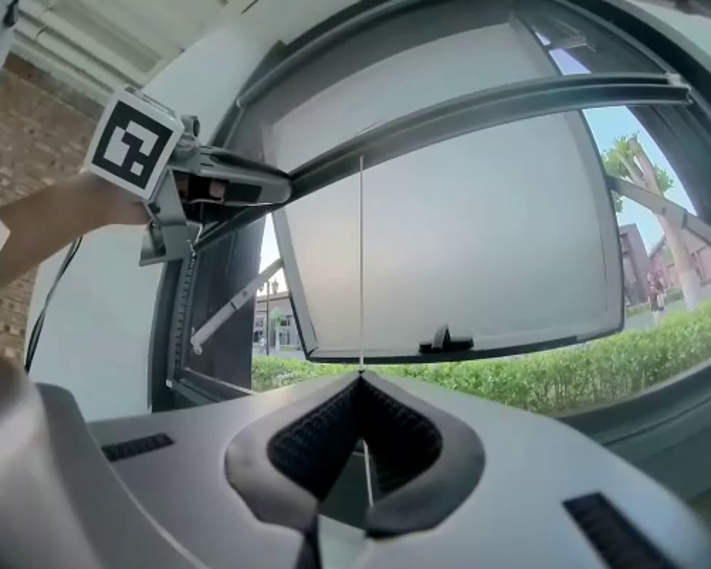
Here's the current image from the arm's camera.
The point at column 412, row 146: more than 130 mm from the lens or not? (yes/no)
yes
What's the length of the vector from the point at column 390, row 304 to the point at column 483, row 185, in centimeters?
My estimate is 34.1 cm.
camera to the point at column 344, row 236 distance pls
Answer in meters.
About 0.538 m.
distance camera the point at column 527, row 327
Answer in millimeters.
384 mm from the camera.
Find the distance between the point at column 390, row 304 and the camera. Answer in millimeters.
Somewhere near 516 mm.
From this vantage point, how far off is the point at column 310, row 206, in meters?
Around 0.567 m.
